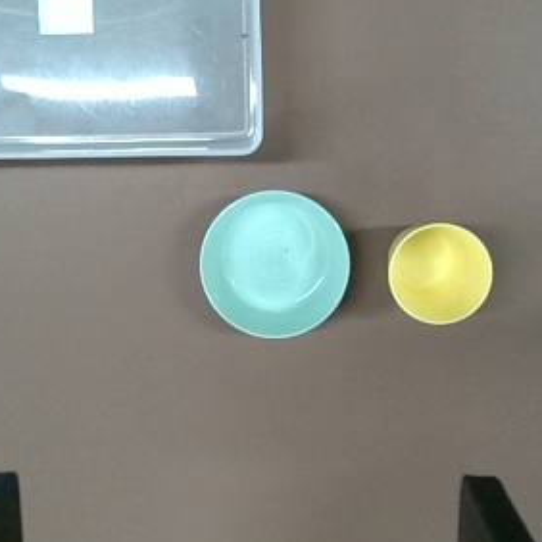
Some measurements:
(1) Starting at the middle of the photo, does the path to the cup head towards or away from the left border?
A) away from
B) towards
Solution: A)
(2) Does the cup lie within pixel columns 0 to width / 2?
A) no
B) yes
Solution: A)
